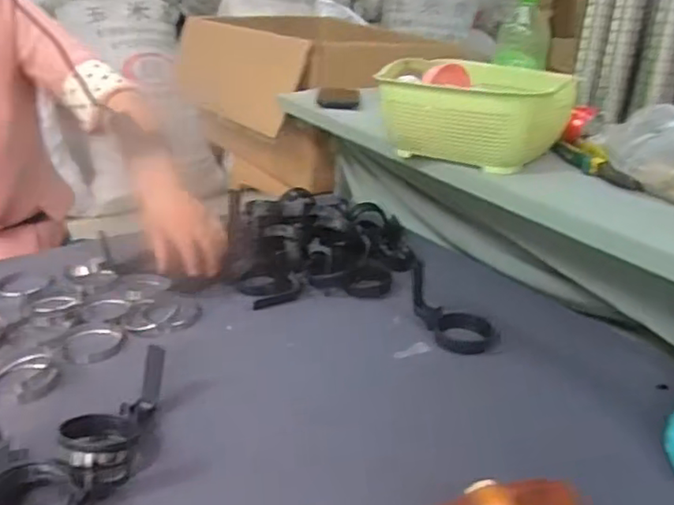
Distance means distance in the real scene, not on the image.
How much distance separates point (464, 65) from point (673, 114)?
28.2 centimetres

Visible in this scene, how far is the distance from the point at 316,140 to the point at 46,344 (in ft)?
2.35

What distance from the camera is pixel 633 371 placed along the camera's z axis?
714 millimetres

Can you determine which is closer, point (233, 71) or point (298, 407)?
point (298, 407)

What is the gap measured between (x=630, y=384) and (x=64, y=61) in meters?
0.90

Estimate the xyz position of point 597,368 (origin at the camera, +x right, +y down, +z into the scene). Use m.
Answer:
(0.300, 0.134, 0.711)

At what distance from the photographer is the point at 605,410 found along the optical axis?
62.5 cm

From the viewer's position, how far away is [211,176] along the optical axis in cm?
218.8

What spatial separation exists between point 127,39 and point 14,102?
54.00 inches

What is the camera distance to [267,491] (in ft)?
1.77

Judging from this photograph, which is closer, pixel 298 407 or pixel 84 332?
pixel 298 407

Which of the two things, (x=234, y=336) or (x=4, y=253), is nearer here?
(x=234, y=336)

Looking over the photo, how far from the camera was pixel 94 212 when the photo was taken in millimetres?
2329

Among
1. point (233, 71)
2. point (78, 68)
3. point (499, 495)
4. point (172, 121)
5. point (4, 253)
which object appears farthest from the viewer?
point (172, 121)

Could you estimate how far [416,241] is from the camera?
1010 mm

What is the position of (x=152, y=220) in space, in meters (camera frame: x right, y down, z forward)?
(-0.235, -0.041, 0.789)

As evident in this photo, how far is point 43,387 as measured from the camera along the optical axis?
662 mm

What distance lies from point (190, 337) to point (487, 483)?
403 millimetres

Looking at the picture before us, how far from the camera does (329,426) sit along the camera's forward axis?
2.027ft

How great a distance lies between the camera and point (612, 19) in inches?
40.39

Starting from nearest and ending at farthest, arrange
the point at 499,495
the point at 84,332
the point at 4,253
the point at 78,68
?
the point at 499,495
the point at 84,332
the point at 78,68
the point at 4,253

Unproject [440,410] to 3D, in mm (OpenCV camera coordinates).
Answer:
(107, 163, 637)

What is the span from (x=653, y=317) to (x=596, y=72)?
510 millimetres
